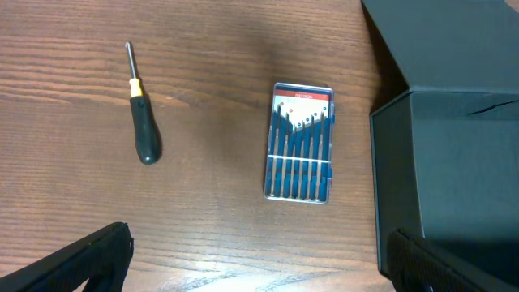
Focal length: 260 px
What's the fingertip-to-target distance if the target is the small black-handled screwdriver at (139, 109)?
24.1 centimeters
